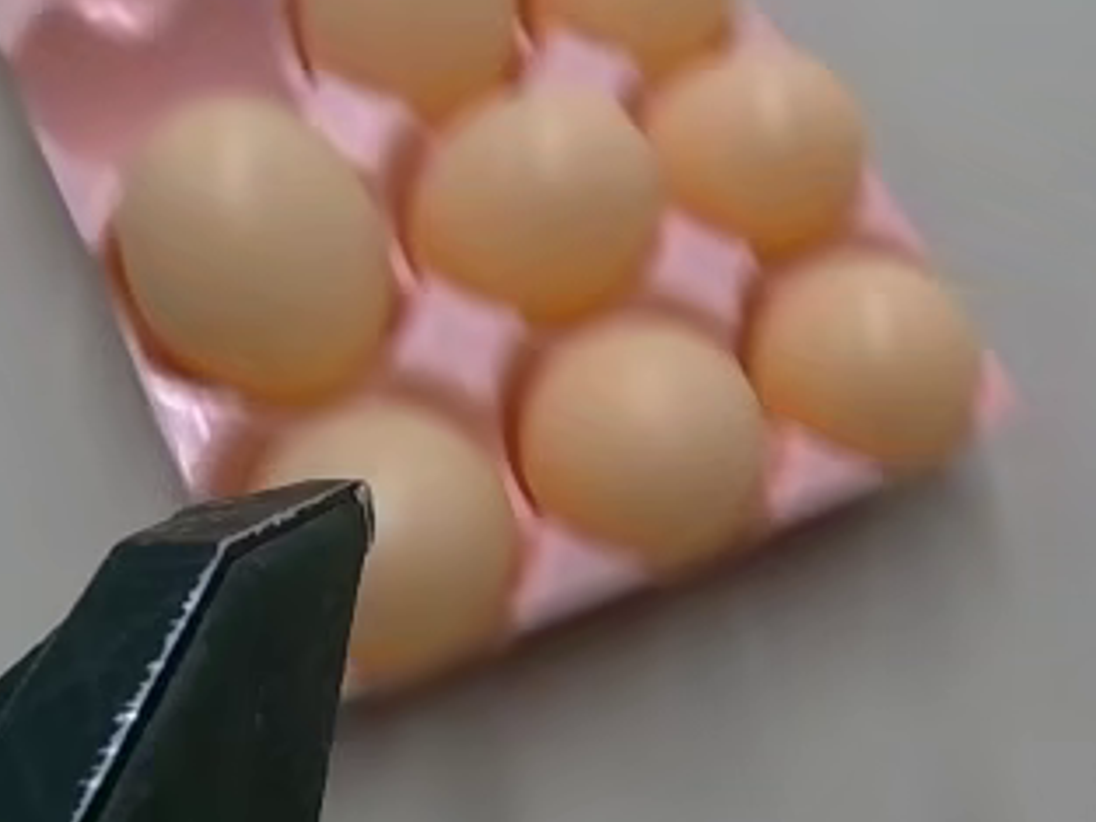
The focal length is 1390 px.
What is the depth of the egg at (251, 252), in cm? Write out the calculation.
Actual size ≈ 4.6 cm
Endpoints: (142, 144), (365, 366)
Size in the image = √((365 − 142)² + (366 − 144)²) = 315 px
Distance from the camera = focal length × actual size / size in the image = 1390 × 4.6 / 315 = 20.3 cm
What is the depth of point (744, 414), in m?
0.211
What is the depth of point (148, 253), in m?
0.205
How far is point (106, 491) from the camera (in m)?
0.228
